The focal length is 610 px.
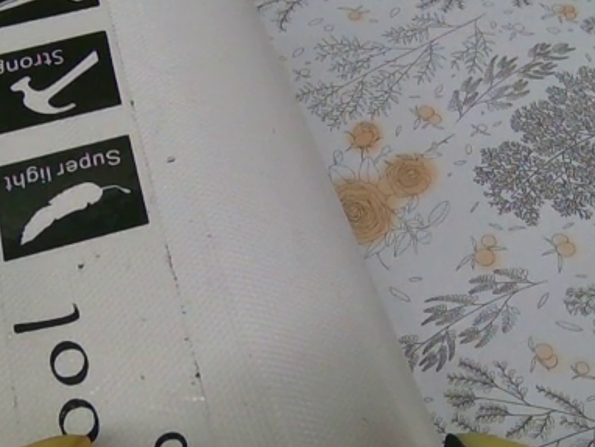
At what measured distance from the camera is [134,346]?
9.9cm

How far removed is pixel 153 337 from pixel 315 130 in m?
0.31

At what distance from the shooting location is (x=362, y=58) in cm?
42.5

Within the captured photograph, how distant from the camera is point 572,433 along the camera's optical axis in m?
0.30

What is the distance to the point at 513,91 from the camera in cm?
41.4

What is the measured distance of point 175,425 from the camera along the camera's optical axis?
0.311 feet

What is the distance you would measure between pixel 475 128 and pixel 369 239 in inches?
4.28

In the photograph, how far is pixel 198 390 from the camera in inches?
3.86

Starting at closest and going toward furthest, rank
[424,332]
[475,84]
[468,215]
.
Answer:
[424,332] → [468,215] → [475,84]

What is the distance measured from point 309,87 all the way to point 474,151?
4.53 inches

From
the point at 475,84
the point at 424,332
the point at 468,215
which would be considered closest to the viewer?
the point at 424,332

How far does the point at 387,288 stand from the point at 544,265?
3.60 inches

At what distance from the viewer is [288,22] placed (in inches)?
17.30

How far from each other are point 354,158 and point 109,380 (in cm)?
30.2

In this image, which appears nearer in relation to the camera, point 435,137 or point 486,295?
point 486,295

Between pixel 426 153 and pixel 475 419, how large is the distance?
16.4 cm

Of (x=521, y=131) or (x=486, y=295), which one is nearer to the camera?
(x=486, y=295)

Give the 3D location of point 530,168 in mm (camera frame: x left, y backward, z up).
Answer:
(-143, -384, 33)

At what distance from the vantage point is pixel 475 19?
0.45m

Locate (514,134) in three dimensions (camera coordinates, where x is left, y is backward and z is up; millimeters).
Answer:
(-138, -396, 56)

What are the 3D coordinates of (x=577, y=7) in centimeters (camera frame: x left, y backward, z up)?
(-20.2, -45.6, 15.7)

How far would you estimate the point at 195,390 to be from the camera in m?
0.10
